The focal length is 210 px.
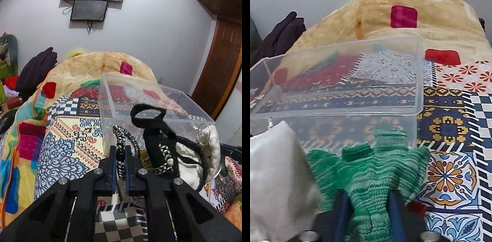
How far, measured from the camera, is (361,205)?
0.103m

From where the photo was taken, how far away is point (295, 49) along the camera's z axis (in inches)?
29.50

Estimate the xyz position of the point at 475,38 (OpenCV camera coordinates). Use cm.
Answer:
(31.7, -26.0, 55.5)

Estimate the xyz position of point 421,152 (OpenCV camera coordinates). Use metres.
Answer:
(0.034, 0.021, 0.139)

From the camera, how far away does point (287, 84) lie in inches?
13.64

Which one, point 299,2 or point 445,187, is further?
point 299,2

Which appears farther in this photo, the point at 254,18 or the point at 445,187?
the point at 254,18

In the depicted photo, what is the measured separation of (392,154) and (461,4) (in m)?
0.740

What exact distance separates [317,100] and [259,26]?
67.87 inches

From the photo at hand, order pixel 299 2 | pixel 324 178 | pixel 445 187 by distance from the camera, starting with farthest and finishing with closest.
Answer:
pixel 299 2
pixel 445 187
pixel 324 178

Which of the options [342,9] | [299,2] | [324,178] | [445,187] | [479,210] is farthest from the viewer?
[299,2]

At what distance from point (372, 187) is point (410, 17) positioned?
0.638m

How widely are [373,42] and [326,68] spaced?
8.5 cm

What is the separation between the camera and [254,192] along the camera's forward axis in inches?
4.21

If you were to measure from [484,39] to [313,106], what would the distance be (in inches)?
22.18

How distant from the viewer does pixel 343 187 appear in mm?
117

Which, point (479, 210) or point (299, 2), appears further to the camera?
point (299, 2)

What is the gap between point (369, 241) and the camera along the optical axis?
0.096 metres

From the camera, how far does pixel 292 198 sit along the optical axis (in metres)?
0.112

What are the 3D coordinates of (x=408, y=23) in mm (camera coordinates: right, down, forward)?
(118, -311, 613)

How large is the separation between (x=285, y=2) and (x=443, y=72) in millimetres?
1533

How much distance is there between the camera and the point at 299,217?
0.369ft

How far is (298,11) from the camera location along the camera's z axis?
1.440 metres
